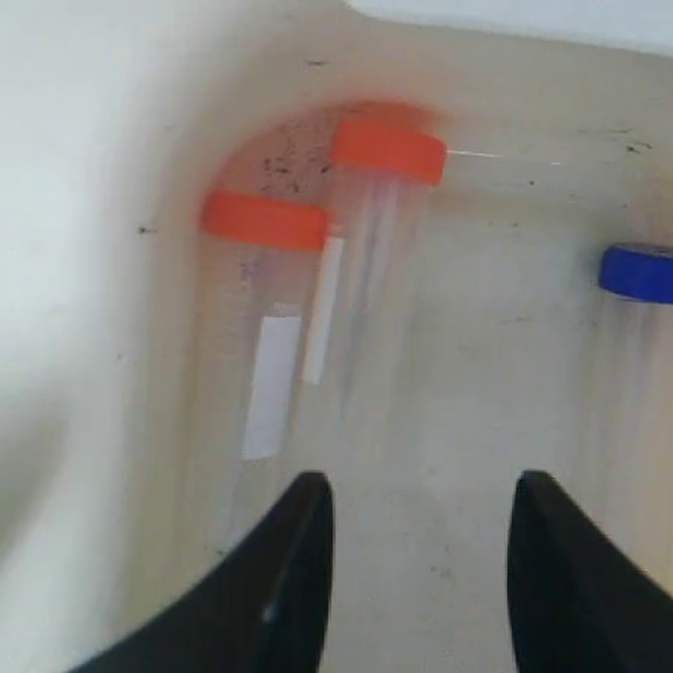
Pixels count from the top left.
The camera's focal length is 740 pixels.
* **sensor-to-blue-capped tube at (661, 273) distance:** 22 centimetres
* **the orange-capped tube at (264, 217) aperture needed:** 3 centimetres
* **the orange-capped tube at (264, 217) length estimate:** 12 centimetres
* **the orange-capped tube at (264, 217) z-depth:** 21 centimetres
